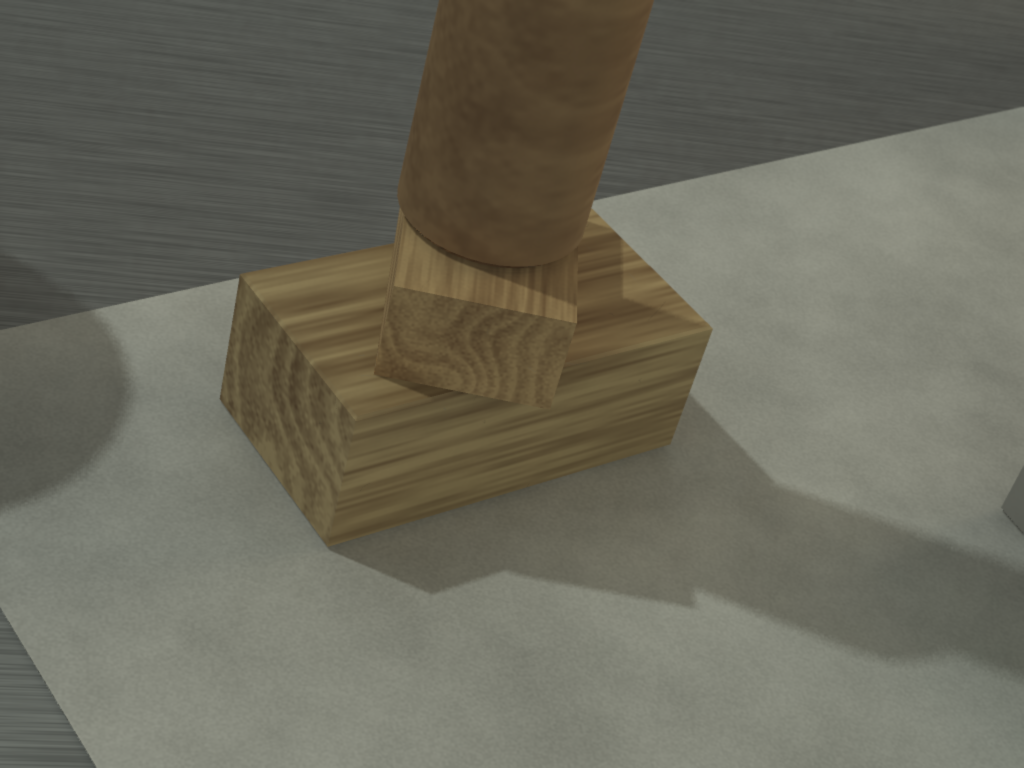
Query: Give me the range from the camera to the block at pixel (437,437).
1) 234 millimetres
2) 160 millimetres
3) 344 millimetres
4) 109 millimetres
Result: 3)
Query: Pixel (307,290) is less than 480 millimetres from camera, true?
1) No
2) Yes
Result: 2)
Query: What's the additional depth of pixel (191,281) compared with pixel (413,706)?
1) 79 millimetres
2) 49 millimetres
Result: 1)
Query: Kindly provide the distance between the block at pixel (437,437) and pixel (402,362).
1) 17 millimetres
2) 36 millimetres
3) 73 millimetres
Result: 1)
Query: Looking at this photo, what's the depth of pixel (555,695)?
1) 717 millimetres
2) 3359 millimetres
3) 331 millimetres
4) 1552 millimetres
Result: 3)
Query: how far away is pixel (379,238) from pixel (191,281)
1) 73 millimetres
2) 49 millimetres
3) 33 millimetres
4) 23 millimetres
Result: 2)
